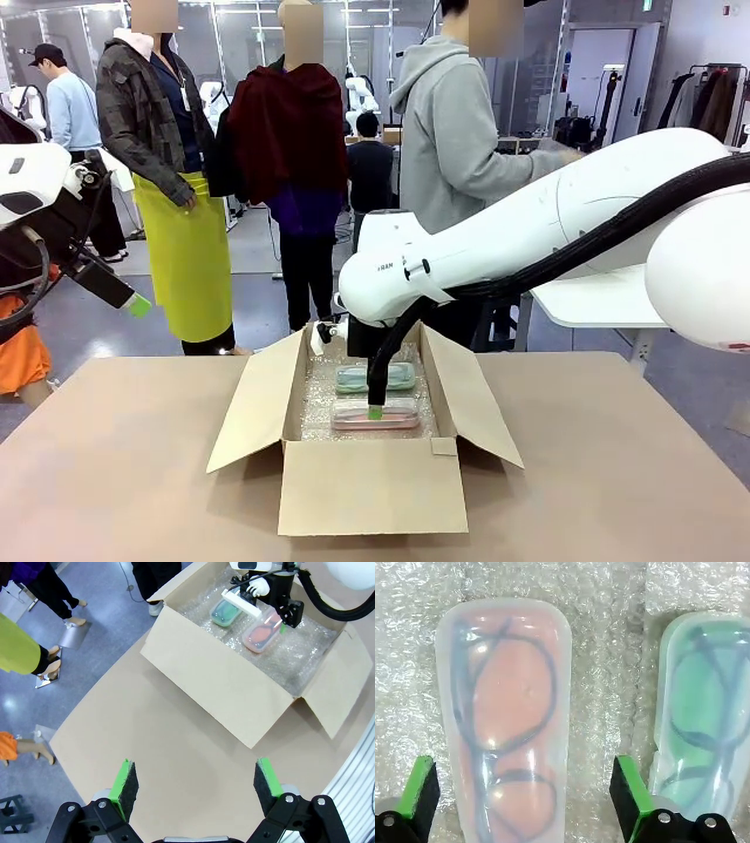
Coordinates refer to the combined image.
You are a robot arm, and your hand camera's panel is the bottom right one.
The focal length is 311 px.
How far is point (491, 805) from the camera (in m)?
0.191
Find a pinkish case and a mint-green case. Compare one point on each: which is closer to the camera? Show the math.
Pinkish case: pixel (503, 730), depth ~ 17.3 cm
Mint-green case: pixel (710, 704), depth ~ 14.8 cm
Compare the depths: 14.8 < 17.3
Closer: mint-green case
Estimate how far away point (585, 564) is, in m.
0.145
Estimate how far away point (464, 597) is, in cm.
14.8
